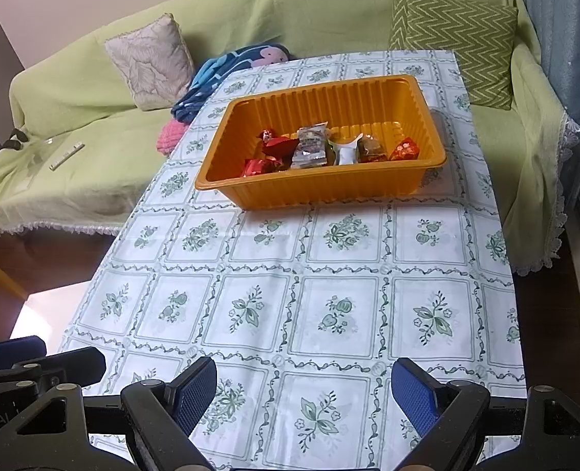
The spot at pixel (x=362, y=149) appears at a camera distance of 48.0 centimeters.
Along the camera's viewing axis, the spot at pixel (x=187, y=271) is 42.4 centimeters out.
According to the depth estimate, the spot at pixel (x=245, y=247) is 42.4 centimeters from the camera.
